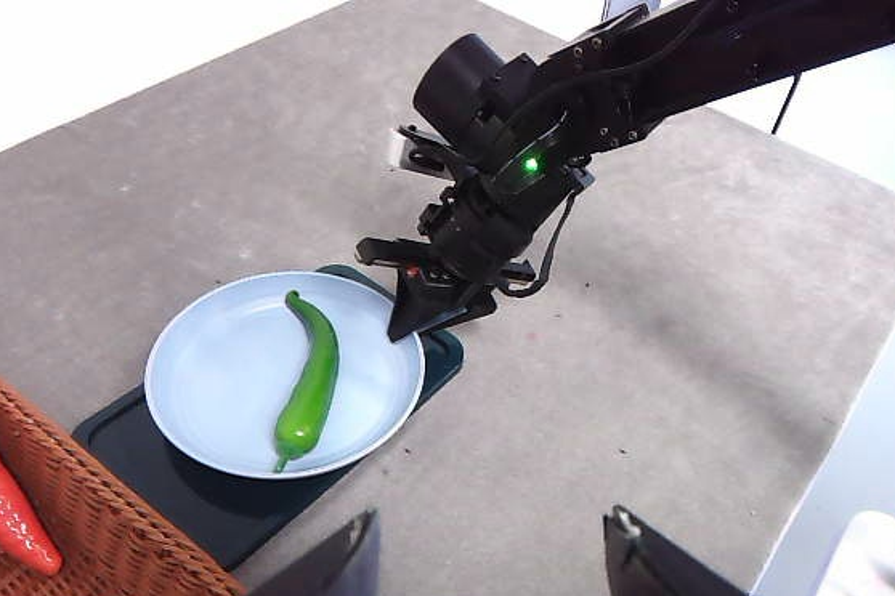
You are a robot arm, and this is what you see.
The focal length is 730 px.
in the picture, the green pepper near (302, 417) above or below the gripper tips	above
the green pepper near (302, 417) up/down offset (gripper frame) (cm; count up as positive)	-13.1
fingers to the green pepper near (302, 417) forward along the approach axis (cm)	36.4
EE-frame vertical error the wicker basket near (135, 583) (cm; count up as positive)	-19.2
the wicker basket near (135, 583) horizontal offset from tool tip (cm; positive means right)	-21.4
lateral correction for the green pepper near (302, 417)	left
